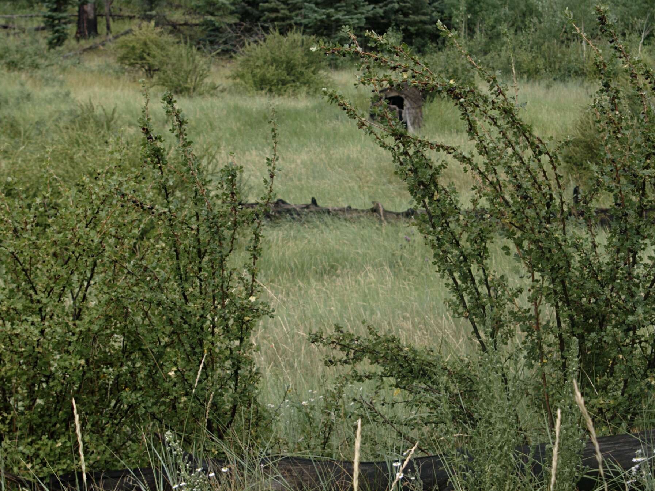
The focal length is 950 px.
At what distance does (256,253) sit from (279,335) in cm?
245

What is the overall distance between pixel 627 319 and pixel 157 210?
5.58 feet

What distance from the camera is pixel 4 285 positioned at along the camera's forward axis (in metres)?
3.54

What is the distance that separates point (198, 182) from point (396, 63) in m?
0.85

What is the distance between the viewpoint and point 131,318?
3461mm

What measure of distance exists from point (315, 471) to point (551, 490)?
0.86 m

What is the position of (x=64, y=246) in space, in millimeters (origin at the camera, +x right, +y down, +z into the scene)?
(-979, 5, 3583)

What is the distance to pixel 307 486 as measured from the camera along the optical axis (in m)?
2.95

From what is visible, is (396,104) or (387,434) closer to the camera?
(387,434)

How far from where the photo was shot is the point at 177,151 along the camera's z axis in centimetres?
449

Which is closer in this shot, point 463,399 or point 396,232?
point 463,399

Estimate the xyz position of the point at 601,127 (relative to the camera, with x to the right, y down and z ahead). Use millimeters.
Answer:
(1004, -432, 3432)

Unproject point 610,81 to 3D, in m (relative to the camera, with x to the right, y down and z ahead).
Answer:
(1.02, -0.59, 3.39)

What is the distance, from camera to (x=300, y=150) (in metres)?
15.5

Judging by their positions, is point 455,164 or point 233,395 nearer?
point 233,395

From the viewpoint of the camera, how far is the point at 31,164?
896 centimetres

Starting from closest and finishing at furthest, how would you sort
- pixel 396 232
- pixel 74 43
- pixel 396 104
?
pixel 396 232
pixel 396 104
pixel 74 43

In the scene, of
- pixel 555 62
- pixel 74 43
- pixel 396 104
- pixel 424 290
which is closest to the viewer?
pixel 424 290

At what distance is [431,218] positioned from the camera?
3.50 meters

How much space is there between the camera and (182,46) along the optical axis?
2436 cm

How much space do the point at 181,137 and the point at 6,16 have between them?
2975cm

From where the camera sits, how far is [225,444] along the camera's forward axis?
3.24 meters

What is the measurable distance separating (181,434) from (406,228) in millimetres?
6630
